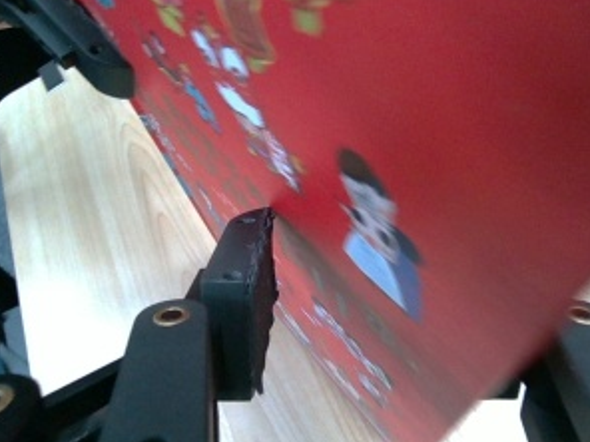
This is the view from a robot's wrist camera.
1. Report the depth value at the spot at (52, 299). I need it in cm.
Approximately 33.4 cm
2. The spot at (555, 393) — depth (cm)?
Approximately 6.5 cm
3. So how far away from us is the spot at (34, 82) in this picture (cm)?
Approximately 48.1 cm
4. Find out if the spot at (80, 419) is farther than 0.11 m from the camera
Nope
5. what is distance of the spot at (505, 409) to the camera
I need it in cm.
Approximately 22.3 cm
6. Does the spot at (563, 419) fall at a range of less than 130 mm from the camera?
Yep
